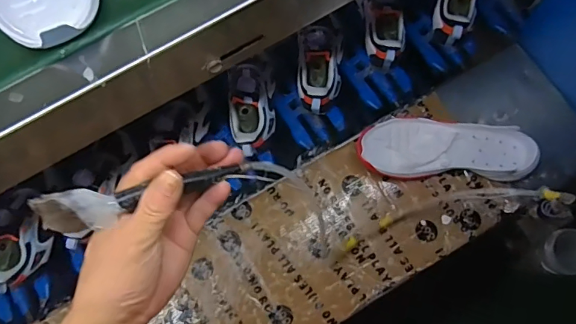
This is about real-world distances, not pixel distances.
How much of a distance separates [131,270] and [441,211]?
1.630 feet

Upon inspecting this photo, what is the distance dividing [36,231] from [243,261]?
1.026ft

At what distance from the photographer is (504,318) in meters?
1.223

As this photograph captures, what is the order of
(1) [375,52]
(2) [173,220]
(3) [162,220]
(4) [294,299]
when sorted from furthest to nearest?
(1) [375,52] > (4) [294,299] > (2) [173,220] > (3) [162,220]

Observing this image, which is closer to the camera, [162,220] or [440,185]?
[162,220]

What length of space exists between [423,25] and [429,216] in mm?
346

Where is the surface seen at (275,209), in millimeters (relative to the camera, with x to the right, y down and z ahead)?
(-20, 73, 686)

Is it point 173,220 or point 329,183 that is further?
point 329,183

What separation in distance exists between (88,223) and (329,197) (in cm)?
42.7

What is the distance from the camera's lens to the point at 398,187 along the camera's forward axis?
2.249ft

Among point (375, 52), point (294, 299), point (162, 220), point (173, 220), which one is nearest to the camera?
point (162, 220)

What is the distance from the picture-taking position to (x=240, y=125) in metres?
0.695

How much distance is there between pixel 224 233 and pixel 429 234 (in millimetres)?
309

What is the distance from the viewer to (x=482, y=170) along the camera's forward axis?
2.200ft

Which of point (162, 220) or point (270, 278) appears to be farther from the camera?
point (270, 278)

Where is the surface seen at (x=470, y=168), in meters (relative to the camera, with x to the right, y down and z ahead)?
(0.274, 0.011, 0.673)

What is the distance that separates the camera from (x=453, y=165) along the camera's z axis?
2.212 feet

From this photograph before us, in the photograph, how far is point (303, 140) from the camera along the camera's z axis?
0.755 m

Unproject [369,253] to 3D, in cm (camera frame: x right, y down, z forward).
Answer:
(12.0, 13.7, 66.4)

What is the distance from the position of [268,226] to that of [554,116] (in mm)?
487

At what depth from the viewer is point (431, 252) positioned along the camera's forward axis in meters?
0.661

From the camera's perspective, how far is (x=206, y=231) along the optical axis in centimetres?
68.0

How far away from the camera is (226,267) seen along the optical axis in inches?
26.31
